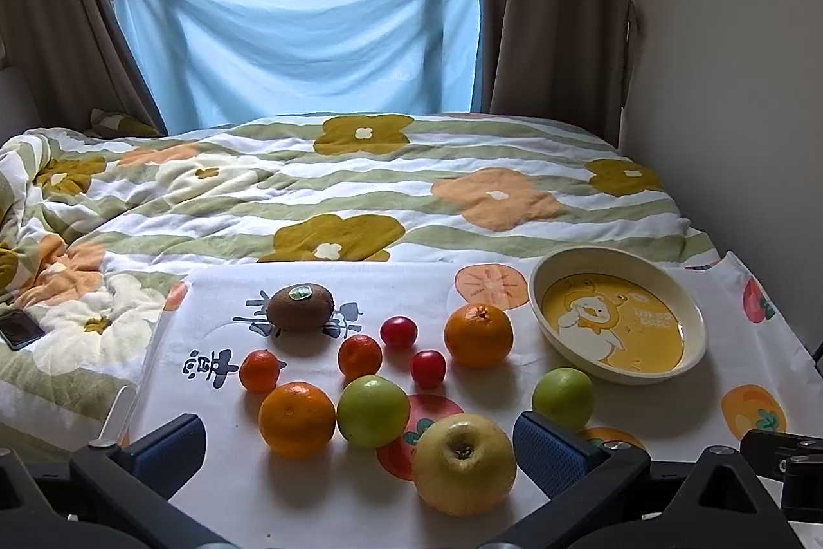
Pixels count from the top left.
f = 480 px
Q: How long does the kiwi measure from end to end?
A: 6.5 centimeters, roughly.
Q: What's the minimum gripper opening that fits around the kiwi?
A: I'd put it at 4.5 centimeters.
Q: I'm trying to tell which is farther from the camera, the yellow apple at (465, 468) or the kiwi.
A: My answer is the kiwi.
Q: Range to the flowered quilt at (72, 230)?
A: That's 100.8 centimeters.
